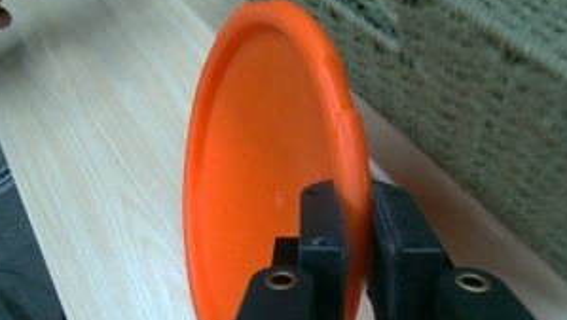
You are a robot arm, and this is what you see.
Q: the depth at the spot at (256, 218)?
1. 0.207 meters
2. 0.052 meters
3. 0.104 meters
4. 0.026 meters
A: 1
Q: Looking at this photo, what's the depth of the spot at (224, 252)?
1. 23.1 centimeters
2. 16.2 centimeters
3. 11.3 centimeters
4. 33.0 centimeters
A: 1
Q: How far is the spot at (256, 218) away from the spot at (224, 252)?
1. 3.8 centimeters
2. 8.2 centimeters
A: 1
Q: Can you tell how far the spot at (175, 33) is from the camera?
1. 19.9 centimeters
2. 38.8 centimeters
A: 2
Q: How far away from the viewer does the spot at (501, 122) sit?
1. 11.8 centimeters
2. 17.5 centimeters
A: 2
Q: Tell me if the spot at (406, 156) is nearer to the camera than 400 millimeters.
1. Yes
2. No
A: 1
